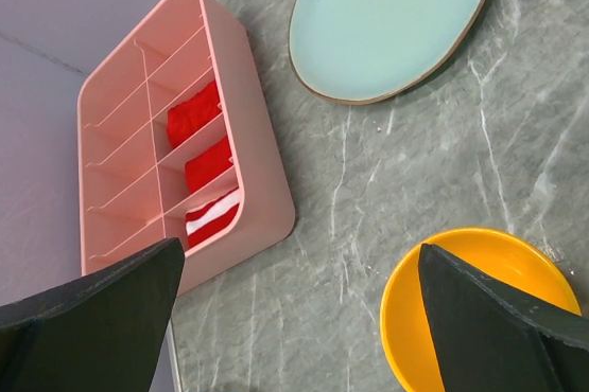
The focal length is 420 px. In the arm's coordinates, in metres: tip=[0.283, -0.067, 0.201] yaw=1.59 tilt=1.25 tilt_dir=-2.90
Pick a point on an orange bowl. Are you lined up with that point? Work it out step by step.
Orange bowl: at (506, 257)
Spot straight below the gripper: (451, 292)
Offset right in the image ≈ 0.046 m
Offset up in the image ≈ 0.015 m
Image right, in the arm's axes = (cos(yaw), sin(yaw)) = (cos(1.59), sin(1.59)) = (-0.019, 1.000)
Image up, in the arm's axes = (-sin(yaw), cos(yaw)) = (-1.000, -0.019)
Move = offset right × image right + offset up × image up = 0.046 × (-0.019, 1.000) + 0.015 × (-1.000, -0.019) = (-0.016, 0.046) m
Goal = tip + move = (0.283, -0.067) + (-0.016, 0.046) = (0.267, -0.021) m
Length of the move = √((-0.016)² + 0.046²) = 0.049 m
Lined up (within 0.02 m)? 0.049 ≥ 0.02, so no
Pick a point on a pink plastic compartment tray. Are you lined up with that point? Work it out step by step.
Pink plastic compartment tray: at (188, 45)
Spot straight below the gripper: (451, 292)
Offset right in the image ≈ -0.238 m
Offset up in the image ≈ 0.267 m
Image right, in the arm's axes = (cos(yaw), sin(yaw)) = (cos(1.59), sin(1.59)) = (-0.019, 1.000)
Image up, in the arm's axes = (-sin(yaw), cos(yaw)) = (-1.000, -0.019)
Move = offset right × image right + offset up × image up = -0.238 × (-0.019, 1.000) + 0.267 × (-1.000, -0.019) = (-0.262, -0.243) m
Goal = tip + move = (0.283, -0.067) + (-0.262, -0.243) = (0.021, -0.310) m
Length of the move = √((-0.262)² + (-0.243)²) = 0.357 m
Lined up (within 0.02 m)? 0.357 ≥ 0.02, so no
